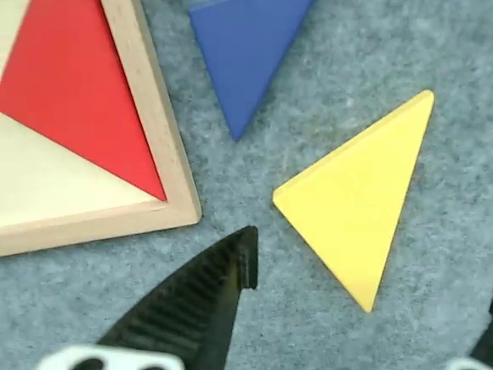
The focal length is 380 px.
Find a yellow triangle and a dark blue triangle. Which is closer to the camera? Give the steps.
Yellow triangle: at (362, 196), depth ≈ 14.5 cm
Dark blue triangle: at (251, 39), depth ≈ 12.4 cm
Comparison: 12.4 < 14.5
Answer: dark blue triangle
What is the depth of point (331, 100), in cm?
13.9
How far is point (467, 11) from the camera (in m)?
0.127
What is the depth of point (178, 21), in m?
0.131
